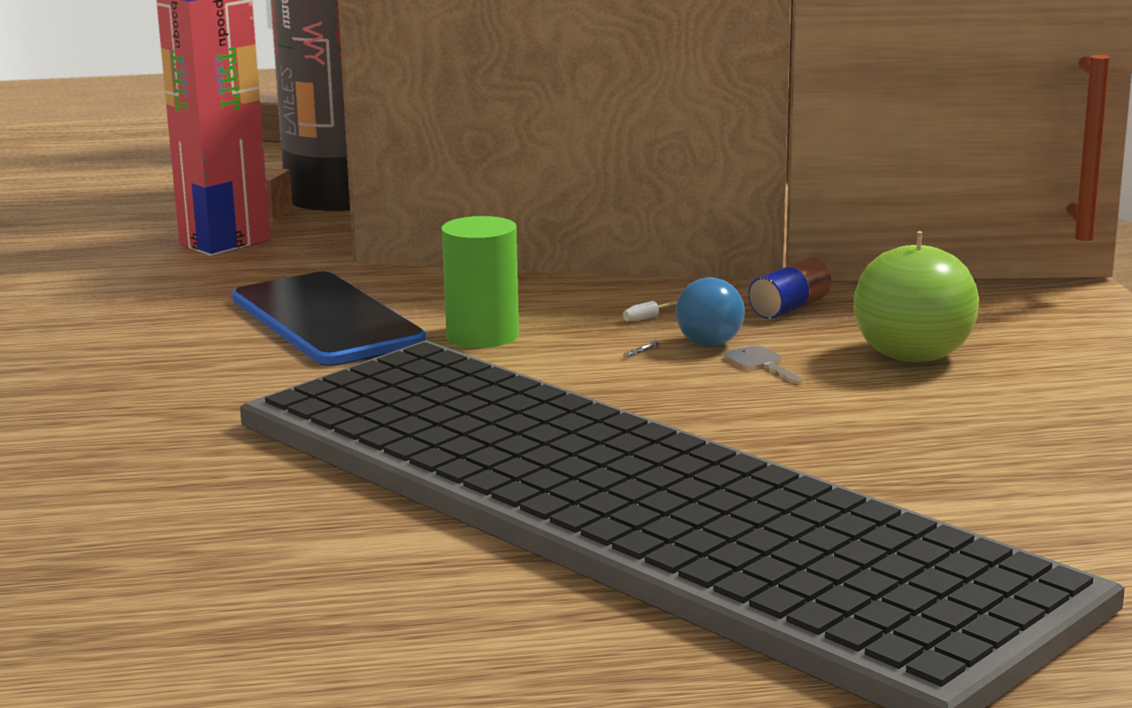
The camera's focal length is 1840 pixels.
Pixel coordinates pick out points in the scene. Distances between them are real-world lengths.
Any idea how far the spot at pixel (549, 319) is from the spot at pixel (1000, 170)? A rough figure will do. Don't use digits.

two hundred ninety-five millimetres

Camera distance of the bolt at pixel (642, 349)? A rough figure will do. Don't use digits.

one thousand fifty-six millimetres

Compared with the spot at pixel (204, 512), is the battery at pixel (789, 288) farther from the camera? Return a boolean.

true

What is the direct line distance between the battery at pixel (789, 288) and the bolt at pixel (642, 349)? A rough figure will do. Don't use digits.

one hundred seven millimetres

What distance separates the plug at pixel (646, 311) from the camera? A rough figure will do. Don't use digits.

one thousand one hundred five millimetres

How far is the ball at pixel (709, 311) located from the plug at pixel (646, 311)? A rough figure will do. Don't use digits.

seventy-one millimetres

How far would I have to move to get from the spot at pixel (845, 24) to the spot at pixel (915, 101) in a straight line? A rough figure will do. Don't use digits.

sixty-five millimetres

